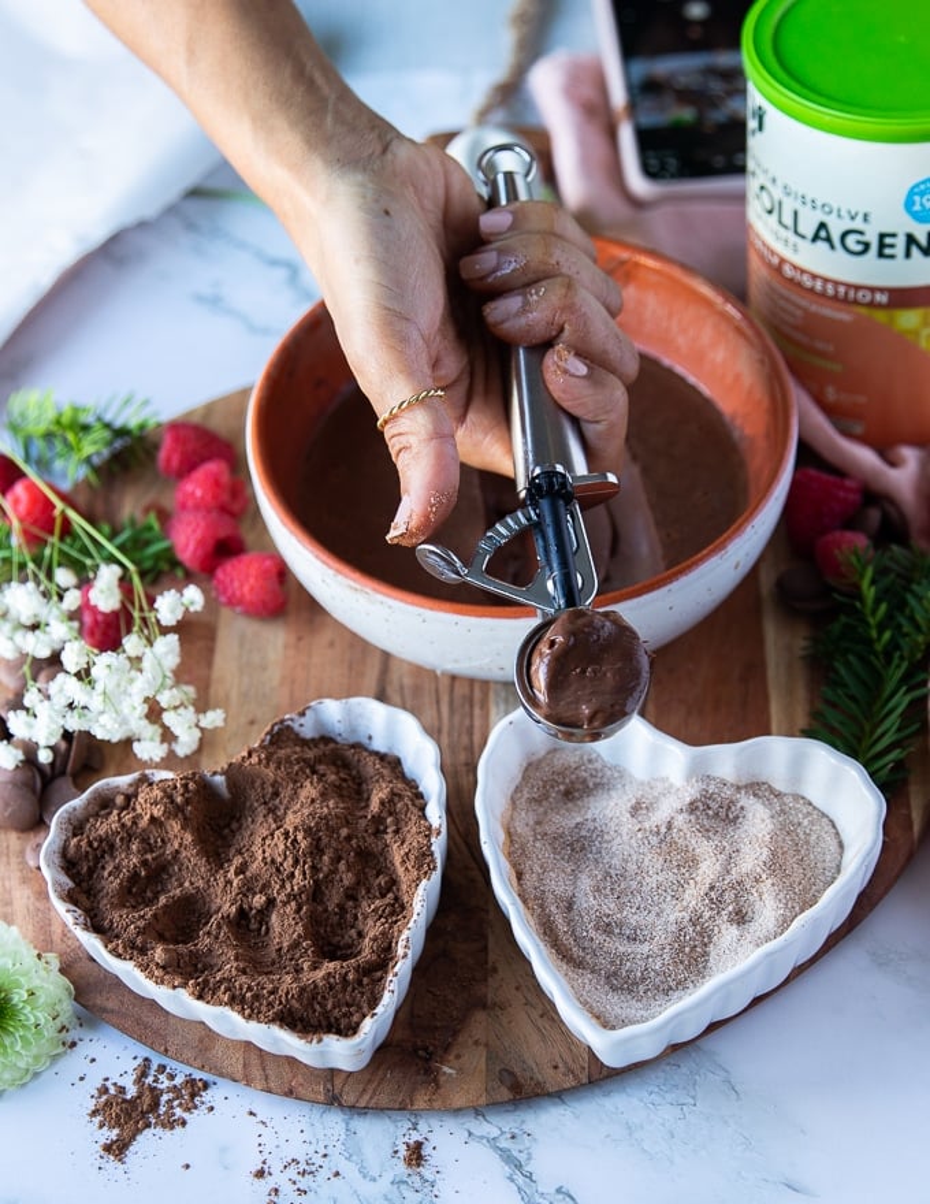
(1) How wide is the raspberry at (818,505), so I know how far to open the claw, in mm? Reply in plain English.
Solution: The raspberry at (818,505): about 23 mm.
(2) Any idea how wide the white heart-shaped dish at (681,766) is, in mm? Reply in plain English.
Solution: I'd estimate 122 mm.
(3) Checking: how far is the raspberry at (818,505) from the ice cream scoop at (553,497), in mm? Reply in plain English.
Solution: My estimate is 160 mm.
